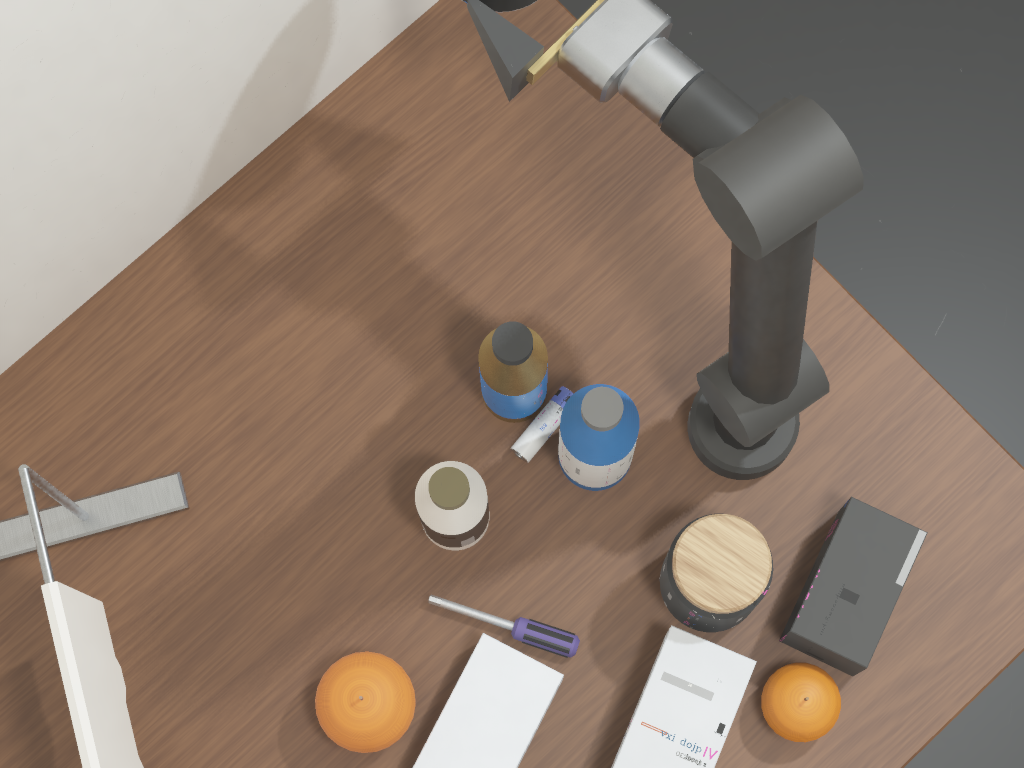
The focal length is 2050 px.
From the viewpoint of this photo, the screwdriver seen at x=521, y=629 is 1.58 m away.
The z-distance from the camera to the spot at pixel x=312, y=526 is 1.62 m.
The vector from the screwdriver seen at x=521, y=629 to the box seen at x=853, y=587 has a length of 0.26 m.
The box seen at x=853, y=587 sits 1.53 m from the camera.
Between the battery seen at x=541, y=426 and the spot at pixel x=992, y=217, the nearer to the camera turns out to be the battery seen at x=541, y=426.
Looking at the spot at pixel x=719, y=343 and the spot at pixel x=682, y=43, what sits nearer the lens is the spot at pixel x=719, y=343.
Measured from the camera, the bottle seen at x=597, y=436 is 1.48 m away.
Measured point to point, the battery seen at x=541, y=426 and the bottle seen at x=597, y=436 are 0.14 m apart.
